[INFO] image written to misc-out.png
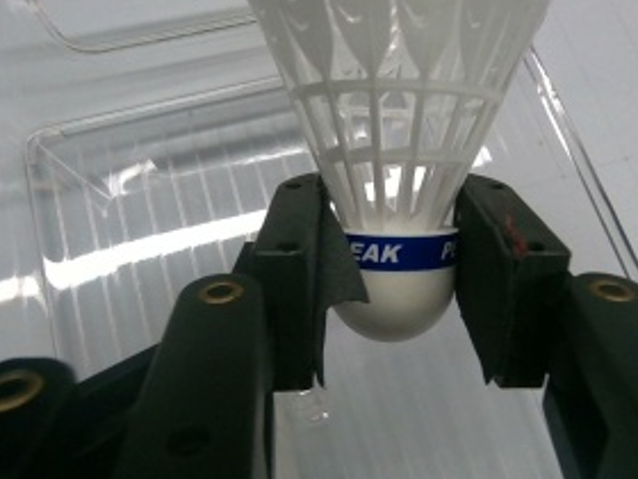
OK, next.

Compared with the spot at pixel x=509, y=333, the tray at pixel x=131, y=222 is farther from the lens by 10.7 cm.
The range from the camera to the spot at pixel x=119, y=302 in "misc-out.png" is 17.9 cm.
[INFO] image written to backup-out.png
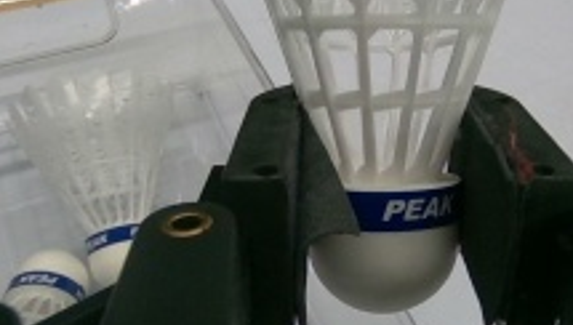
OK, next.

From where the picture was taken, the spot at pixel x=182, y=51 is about 31.6 cm away.
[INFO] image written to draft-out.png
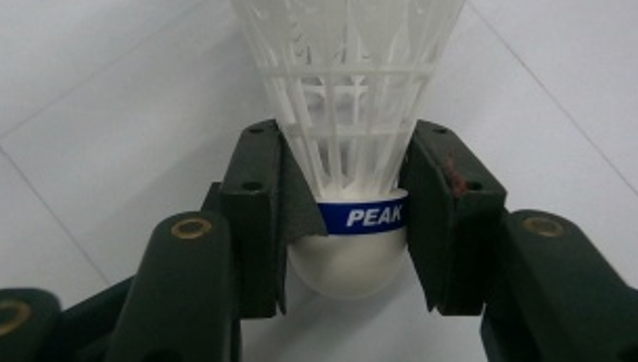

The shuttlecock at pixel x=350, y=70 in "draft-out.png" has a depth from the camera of 7.6 cm.
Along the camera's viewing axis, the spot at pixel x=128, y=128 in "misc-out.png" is 19.9 cm out.
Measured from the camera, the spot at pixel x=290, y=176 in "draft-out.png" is 8.8 cm away.
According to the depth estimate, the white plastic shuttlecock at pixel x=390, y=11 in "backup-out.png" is 7.6 cm from the camera.
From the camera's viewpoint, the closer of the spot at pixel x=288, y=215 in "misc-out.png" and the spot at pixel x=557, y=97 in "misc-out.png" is the spot at pixel x=288, y=215 in "misc-out.png".
